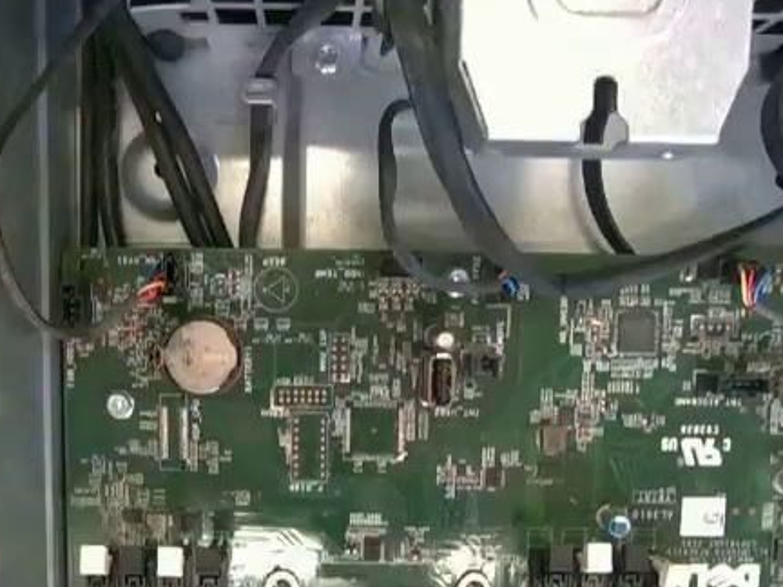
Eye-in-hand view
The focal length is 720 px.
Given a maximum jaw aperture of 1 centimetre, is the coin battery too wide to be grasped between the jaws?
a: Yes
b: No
a
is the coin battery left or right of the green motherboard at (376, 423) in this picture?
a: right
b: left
b
